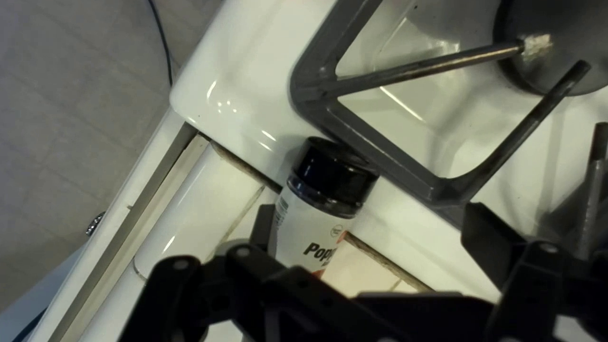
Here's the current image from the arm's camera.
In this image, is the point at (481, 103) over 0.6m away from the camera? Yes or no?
no
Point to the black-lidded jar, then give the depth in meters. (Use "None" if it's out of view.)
(314, 223), 0.176m
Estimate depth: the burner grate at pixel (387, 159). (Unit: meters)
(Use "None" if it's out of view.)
Roughly 0.210m from the viewpoint.
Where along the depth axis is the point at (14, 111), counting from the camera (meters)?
1.123m.
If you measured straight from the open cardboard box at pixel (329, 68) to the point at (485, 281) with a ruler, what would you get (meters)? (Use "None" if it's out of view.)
None
